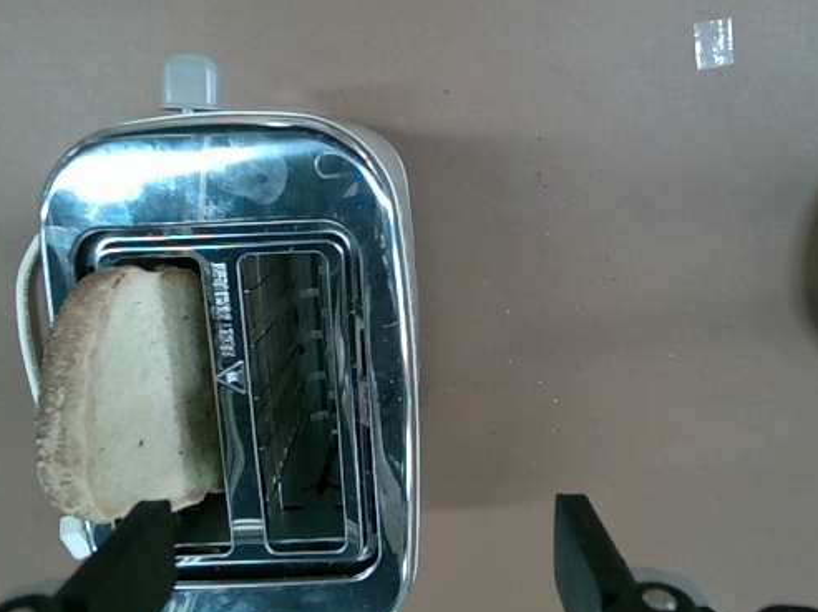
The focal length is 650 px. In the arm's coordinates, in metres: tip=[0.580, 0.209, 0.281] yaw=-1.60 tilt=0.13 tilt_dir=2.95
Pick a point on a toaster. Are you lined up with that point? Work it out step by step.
Toaster: pixel (379, 362)
Spot straight below the gripper: (388, 362)
Error right in the picture ≈ -0.004 m
Error up in the picture ≈ 0.001 m
Picture right, in the arm's axes = (cos(yaw), sin(yaw)) = (cos(-1.60), sin(-1.60)) = (-0.029, -1.000)
Picture up, in the arm's axes = (-sin(yaw), cos(yaw)) = (1.000, -0.029)
Move = error right × picture right + error up × picture up = -0.004 × (-0.029, -1.000) + 0.001 × (1.000, -0.029) = (0.001, 0.004) m
Target = tip + move = (0.580, 0.209) + (0.001, 0.004) = (0.581, 0.213) m
Distance to move = √(0.001² + 0.004²) = 0.004 m
Lined up (within 0.02 m)? 0.004 < 0.02, so yes
